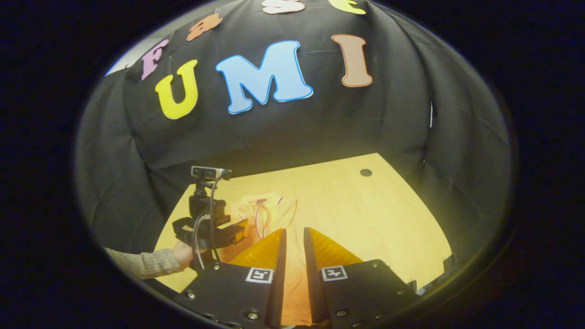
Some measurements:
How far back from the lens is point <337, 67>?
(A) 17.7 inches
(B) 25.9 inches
A

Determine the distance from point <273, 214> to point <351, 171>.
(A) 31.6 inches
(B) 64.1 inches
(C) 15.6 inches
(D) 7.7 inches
C

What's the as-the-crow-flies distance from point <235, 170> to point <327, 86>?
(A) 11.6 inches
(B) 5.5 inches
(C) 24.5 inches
C

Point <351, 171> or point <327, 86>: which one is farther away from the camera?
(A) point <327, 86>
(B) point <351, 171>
B

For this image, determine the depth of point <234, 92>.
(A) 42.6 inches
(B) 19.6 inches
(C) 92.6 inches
B

